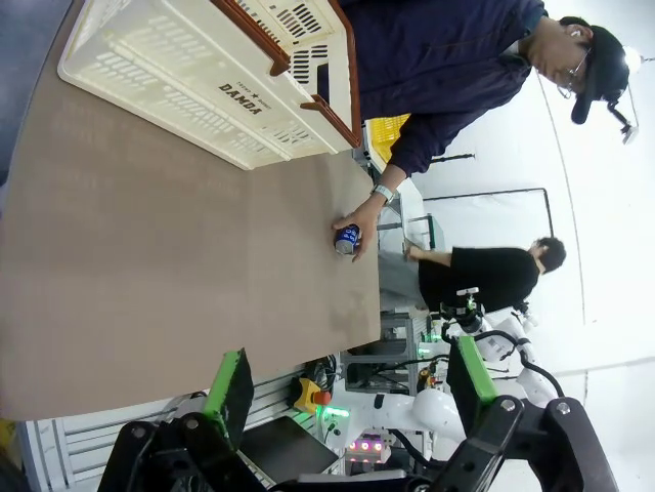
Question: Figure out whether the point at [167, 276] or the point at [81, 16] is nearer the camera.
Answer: point at [81, 16]

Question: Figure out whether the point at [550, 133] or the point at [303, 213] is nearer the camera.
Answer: point at [303, 213]

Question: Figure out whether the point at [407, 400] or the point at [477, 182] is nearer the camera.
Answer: point at [407, 400]

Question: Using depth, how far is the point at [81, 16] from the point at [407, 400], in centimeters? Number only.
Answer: 115.3

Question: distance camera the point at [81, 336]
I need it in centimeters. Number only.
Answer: 31.2

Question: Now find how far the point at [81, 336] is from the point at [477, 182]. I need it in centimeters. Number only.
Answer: 499.1

